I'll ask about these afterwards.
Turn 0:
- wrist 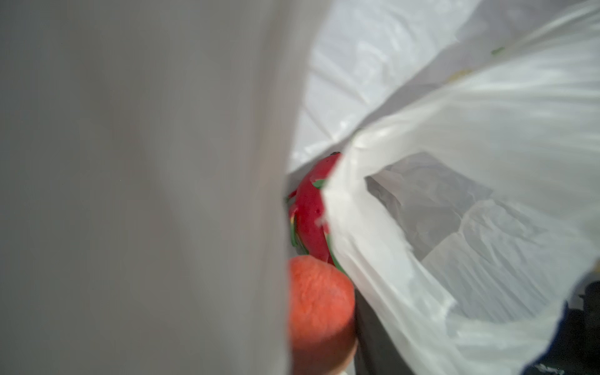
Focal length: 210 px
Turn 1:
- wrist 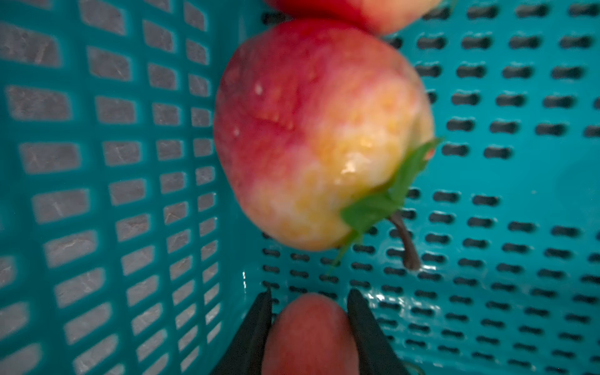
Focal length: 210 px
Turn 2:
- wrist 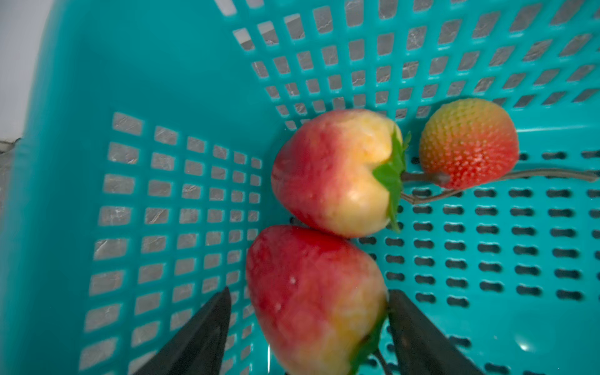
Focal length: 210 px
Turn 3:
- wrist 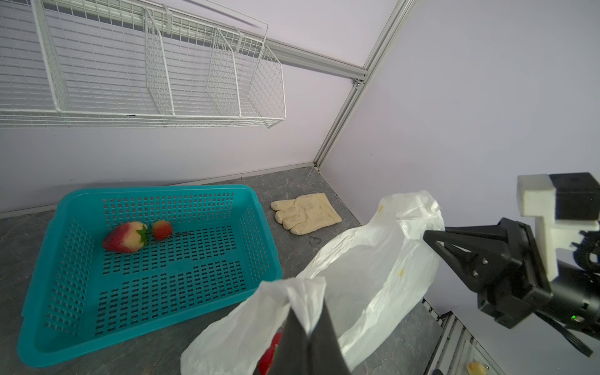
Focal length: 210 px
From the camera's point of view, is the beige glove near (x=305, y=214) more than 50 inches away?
No.
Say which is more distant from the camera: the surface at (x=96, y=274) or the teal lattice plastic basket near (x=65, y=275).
The surface at (x=96, y=274).
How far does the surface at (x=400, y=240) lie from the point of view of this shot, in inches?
~10 inches.
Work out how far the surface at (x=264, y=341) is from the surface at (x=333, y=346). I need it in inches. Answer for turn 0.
~1 inch.
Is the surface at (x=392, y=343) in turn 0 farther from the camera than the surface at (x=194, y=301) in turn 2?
No.
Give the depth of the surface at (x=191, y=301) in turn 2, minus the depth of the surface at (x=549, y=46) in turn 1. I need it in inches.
1 inch.
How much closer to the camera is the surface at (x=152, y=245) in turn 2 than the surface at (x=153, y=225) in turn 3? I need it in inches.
15 inches.
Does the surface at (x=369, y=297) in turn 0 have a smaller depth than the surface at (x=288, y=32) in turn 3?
Yes.
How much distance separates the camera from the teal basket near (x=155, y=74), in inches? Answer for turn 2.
~3 inches.
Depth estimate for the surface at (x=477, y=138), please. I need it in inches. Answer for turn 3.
~23 inches.
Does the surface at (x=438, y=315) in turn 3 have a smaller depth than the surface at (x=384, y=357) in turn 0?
No.
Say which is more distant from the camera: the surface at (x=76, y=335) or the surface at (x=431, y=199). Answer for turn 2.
The surface at (x=431, y=199).
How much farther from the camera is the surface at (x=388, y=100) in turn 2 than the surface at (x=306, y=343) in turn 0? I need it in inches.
1 inch.
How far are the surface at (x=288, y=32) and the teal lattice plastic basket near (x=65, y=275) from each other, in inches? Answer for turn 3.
~24 inches.
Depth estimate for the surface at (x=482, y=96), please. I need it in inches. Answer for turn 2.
~4 inches.
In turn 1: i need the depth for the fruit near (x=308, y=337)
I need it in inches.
~3 inches.
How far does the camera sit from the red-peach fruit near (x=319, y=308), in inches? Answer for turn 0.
~3 inches.
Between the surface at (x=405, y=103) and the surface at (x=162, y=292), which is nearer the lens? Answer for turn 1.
The surface at (x=405, y=103).
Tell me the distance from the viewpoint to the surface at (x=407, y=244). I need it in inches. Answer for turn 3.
~10 inches.
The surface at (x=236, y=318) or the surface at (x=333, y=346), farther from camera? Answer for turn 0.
The surface at (x=236, y=318).
